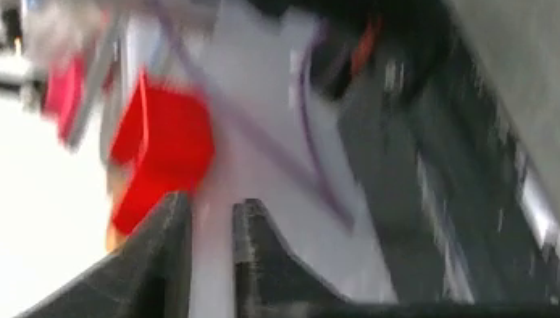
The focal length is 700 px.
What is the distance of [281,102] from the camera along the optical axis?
0.613 m

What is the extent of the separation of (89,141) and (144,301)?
143.8cm

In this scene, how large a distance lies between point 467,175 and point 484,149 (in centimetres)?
1.8

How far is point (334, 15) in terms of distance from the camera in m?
0.472

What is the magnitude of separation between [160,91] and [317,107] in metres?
0.272

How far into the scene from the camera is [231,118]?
0.720m

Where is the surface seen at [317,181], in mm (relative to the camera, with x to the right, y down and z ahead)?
(27, 17, 533)

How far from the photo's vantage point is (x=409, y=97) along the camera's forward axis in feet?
1.453

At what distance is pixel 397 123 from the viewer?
45.0 cm

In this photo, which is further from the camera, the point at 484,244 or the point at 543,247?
the point at 484,244

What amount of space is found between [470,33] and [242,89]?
0.329 m

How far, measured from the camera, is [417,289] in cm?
40.5

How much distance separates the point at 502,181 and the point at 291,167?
0.776ft

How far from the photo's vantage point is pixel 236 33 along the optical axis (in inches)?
29.61

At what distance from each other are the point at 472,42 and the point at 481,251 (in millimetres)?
120

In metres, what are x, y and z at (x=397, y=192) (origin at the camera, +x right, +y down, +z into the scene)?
(0.072, 0.020, 0.436)

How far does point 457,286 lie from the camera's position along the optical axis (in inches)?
14.72

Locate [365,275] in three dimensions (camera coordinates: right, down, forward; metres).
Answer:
(0.054, 0.073, 0.454)

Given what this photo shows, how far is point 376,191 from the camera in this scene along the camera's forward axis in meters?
0.458
